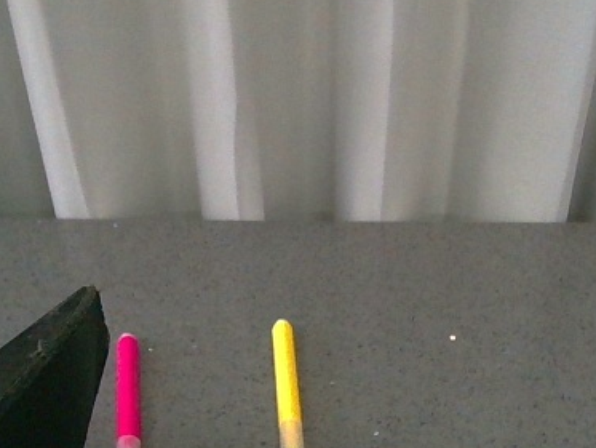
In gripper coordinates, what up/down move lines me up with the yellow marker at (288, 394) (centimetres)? Move 29.4 cm down.
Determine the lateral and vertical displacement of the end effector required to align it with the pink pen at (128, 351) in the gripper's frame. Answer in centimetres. Shift 14.3 cm to the left and 29.6 cm down.
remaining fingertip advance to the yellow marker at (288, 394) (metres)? About 0.231 m, forward only.
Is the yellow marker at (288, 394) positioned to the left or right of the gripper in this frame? Left, as far as I can tell.
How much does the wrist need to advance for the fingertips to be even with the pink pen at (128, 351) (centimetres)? It's 27.3 cm.
